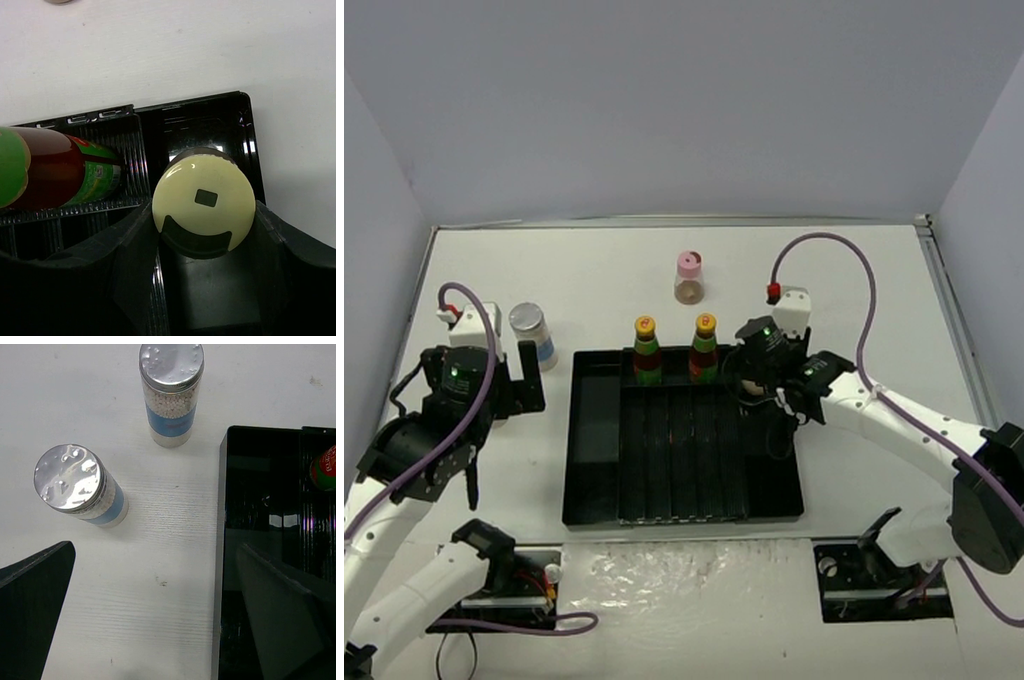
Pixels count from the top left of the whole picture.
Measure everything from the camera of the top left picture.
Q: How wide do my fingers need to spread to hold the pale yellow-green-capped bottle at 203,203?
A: 0.047 m
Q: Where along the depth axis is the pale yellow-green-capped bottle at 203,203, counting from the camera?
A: 0.123 m
